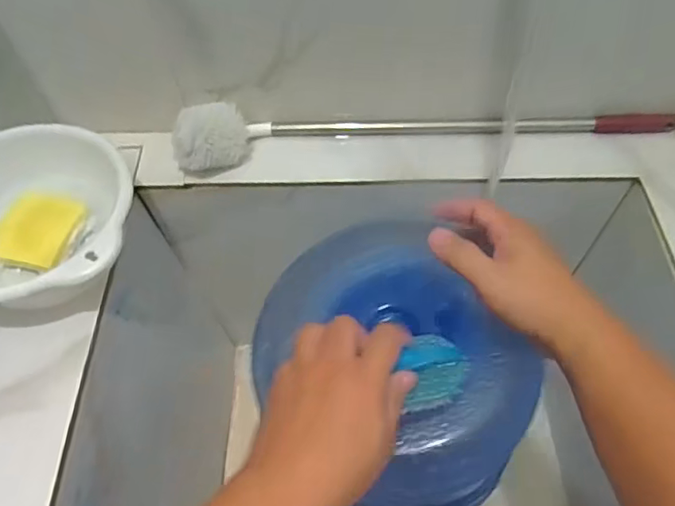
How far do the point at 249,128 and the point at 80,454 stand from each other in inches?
14.85

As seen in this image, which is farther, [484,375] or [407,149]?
[407,149]

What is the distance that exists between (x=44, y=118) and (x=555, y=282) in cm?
54.9

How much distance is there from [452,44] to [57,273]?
50.3 centimetres

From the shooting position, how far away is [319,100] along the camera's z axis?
68.1 cm

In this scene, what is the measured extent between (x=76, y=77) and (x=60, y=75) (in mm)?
14

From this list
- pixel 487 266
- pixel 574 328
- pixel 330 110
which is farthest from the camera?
pixel 330 110

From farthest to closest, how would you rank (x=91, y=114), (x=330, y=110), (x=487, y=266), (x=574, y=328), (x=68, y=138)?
(x=330, y=110)
(x=91, y=114)
(x=68, y=138)
(x=487, y=266)
(x=574, y=328)

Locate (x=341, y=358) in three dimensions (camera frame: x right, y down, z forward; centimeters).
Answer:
(0.3, 7.4, 38.9)

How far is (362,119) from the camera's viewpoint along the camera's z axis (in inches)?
27.51

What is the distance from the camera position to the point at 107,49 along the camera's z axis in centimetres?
59.5

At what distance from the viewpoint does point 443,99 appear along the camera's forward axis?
0.694 m

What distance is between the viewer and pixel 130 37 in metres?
0.593

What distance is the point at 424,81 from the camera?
688 mm

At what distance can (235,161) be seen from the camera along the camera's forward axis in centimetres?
63.1

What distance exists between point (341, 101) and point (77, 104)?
29.6cm

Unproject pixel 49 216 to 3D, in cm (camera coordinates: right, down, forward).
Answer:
(-28.2, -3.6, 56.2)

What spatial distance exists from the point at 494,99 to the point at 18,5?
1.704 feet

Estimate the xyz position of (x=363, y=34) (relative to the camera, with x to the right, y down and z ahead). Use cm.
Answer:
(3.2, -26.2, 66.5)

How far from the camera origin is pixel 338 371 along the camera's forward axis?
0.379 m

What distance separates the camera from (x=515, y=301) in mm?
389

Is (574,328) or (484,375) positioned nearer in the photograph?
(574,328)
